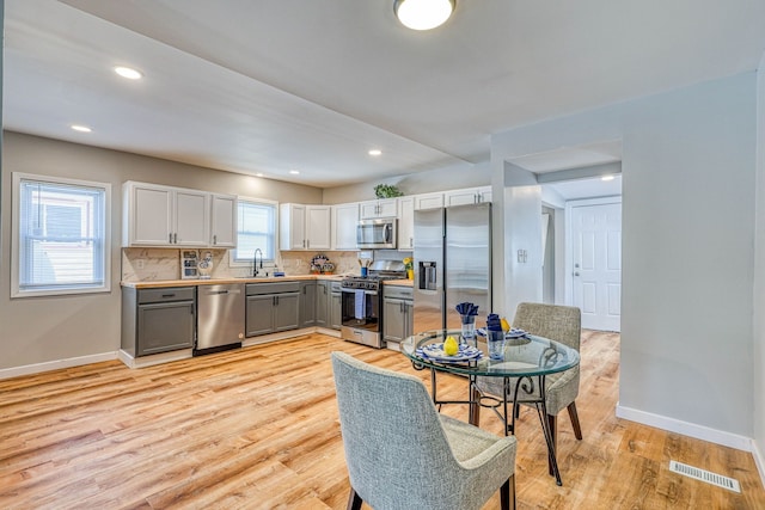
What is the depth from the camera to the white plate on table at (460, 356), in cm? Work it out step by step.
Edge pixels: (415, 351), (482, 354)
Physical size across the line of sight ≈ 35.6 cm
Size in the image = √((482 − 415)² + (354 − 351)²) = 67 px
Focal length ≈ 370 px
Depth = focal length × physical size / size in the image = 370 × 35.6 / 67 = 196.6 cm
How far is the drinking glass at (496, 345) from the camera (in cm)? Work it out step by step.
Edge pixels: (495, 330), (496, 360)
Physical size across the line of sight ≈ 16.3 cm
Size in the image = √((496 − 495)² + (360 − 330)²) = 30 px
Depth = focal length × physical size / size in the image = 370 × 16.3 / 30 = 201.0 cm
